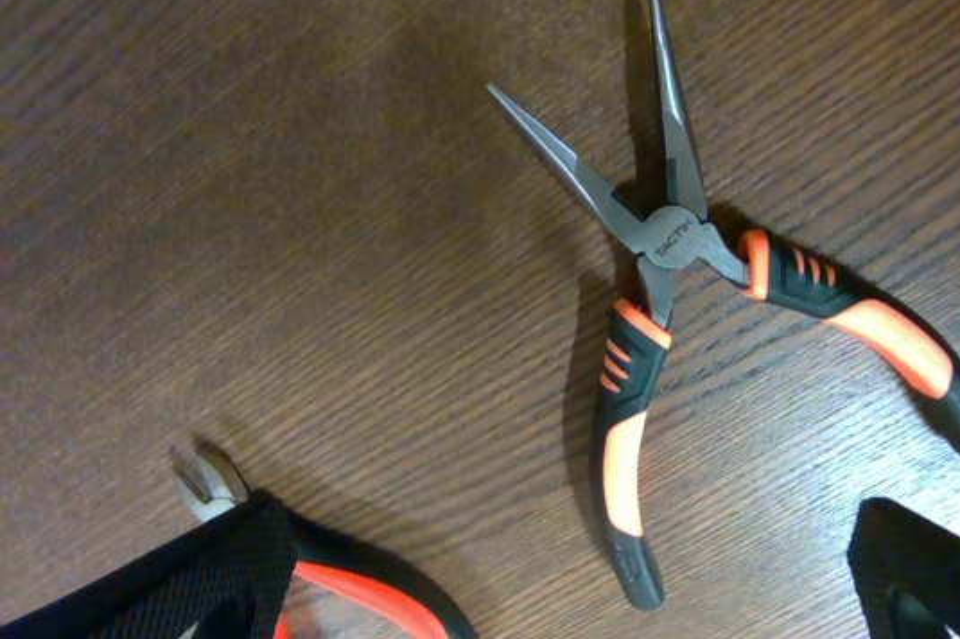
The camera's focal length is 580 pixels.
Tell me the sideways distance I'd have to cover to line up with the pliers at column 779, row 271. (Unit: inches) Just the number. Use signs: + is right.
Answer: 2.1
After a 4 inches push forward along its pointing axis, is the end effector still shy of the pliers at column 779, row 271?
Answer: no
